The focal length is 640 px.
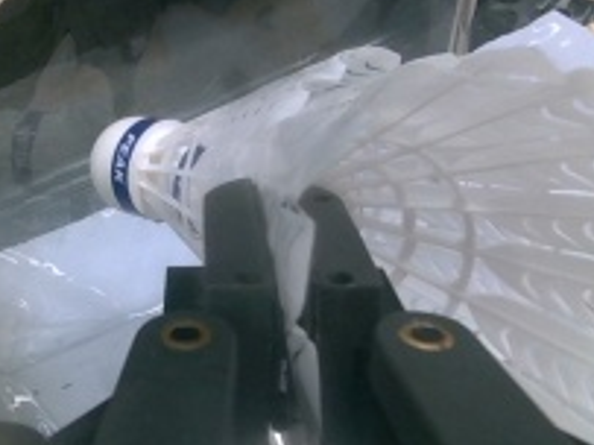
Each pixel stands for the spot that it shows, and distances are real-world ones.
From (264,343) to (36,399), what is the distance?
225mm

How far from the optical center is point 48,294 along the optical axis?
30.0cm

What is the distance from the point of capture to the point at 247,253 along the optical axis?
0.087 meters

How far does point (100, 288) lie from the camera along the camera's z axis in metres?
0.300

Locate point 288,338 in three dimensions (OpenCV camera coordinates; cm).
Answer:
(-0.1, 1.5, 8.5)

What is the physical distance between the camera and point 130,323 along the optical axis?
0.290m

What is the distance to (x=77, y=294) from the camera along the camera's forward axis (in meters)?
0.299

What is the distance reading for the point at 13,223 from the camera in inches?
12.66

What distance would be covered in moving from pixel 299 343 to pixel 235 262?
1.3cm

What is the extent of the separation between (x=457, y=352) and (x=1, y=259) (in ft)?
0.974

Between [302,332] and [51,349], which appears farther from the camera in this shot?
[51,349]

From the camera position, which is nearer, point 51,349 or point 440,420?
point 440,420

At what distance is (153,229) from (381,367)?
10.46 inches

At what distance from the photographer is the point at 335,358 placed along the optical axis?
8.0 cm

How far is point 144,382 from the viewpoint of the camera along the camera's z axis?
0.205ft

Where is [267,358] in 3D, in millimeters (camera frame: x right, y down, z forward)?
(-4, 17, 80)
